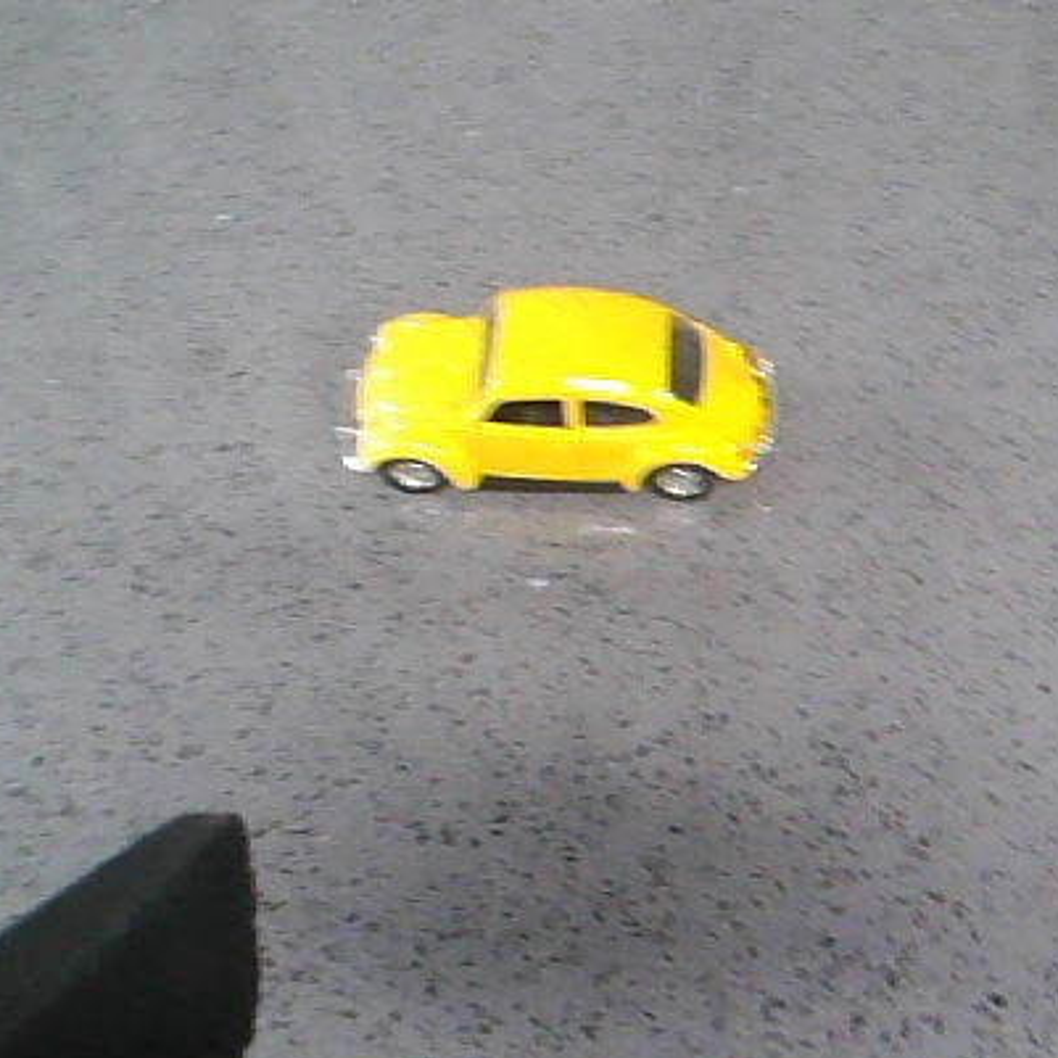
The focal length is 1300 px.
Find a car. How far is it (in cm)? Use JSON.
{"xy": [568, 383], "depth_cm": 30.8}
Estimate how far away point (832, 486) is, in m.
0.34
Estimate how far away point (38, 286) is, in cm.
37.3
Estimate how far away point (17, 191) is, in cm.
39.2
